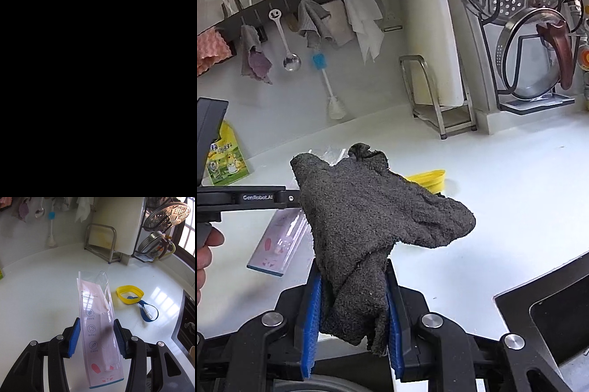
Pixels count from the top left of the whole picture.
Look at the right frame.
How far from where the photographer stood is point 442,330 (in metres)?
0.072

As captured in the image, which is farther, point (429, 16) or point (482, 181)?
point (429, 16)

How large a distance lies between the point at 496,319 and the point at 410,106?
24.39 inches

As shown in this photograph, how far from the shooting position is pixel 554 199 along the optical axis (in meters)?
0.292

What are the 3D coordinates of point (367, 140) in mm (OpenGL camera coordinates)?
(-58, 133, -639)

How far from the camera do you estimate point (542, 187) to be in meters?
0.318

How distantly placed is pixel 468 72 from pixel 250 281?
51.9 centimetres

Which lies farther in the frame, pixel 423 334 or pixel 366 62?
pixel 366 62

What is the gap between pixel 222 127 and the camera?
63.3 centimetres

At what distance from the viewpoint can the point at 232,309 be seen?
254 millimetres

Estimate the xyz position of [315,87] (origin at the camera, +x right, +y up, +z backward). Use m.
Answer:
(-0.193, 0.284, -0.645)

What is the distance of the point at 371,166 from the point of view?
0.144 m

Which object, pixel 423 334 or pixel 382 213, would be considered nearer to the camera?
pixel 423 334

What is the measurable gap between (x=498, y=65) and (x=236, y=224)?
0.550 meters

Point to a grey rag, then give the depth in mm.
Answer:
(371,210), 117 mm

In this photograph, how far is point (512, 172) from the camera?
0.366 m

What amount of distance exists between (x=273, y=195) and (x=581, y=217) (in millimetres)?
317

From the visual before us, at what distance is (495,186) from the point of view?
349 millimetres
